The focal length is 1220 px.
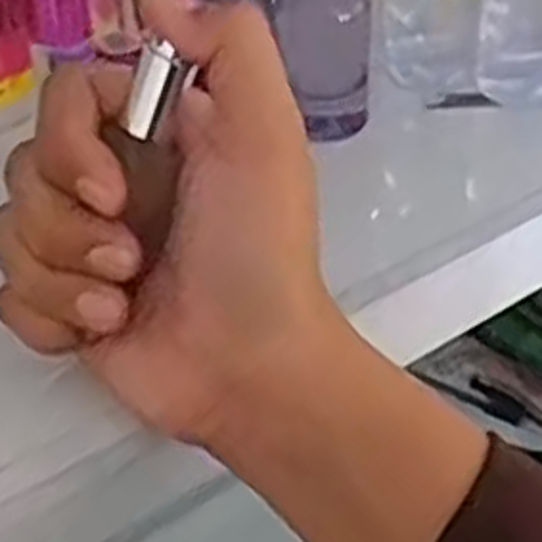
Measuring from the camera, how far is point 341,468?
33.8 centimetres

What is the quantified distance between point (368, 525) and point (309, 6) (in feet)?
0.74

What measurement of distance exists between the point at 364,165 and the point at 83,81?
0.24m

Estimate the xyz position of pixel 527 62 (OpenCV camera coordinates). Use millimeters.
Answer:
(111, -90, 521)

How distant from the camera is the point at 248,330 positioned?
1.084 ft

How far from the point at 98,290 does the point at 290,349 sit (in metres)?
0.06

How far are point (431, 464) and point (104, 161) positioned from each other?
0.412 ft

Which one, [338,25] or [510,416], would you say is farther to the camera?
[510,416]

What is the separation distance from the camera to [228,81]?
32.7 cm

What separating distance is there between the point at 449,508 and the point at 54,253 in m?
0.13

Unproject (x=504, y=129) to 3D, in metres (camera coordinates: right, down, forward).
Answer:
(0.105, -0.064, 0.543)

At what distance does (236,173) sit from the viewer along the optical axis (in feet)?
1.08

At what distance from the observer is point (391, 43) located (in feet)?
1.76

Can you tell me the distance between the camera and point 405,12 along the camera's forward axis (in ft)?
1.74

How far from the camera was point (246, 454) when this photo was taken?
0.35m

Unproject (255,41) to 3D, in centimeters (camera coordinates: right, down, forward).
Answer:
(-0.4, -6.1, 32.5)

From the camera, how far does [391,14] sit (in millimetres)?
532

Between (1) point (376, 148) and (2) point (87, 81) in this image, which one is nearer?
(2) point (87, 81)

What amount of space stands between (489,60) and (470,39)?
13 mm

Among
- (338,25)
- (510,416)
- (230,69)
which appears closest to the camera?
(230,69)

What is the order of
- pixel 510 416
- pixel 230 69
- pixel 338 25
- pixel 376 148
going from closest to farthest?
pixel 230 69, pixel 338 25, pixel 376 148, pixel 510 416

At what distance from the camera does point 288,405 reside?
334mm

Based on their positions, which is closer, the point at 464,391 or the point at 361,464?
the point at 361,464
